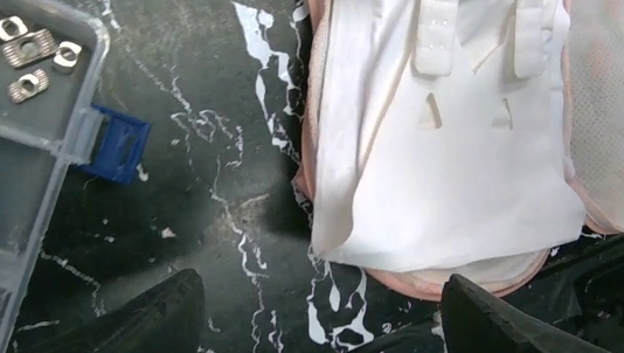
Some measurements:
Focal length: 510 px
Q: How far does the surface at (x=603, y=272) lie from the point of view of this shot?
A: around 36.9cm
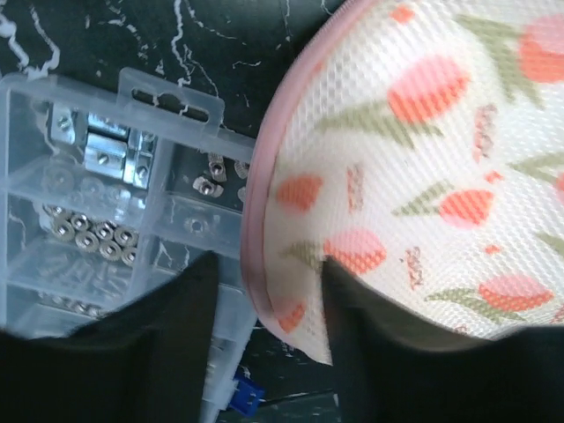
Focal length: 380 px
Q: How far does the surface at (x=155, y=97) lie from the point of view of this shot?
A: around 18.4cm
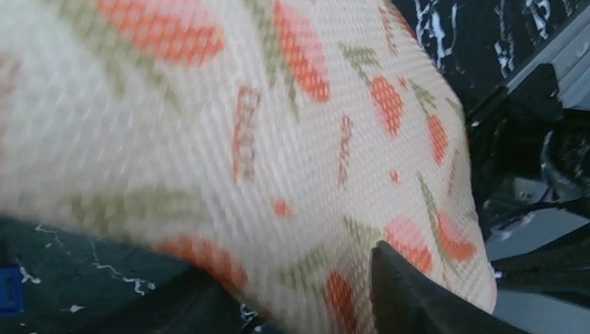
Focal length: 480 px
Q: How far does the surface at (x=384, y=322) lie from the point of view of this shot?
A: around 11.3cm
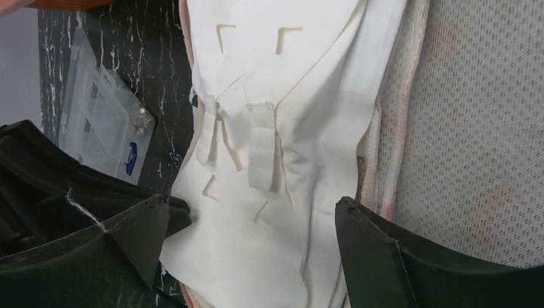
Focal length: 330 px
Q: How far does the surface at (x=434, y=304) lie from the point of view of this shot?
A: around 6.4cm
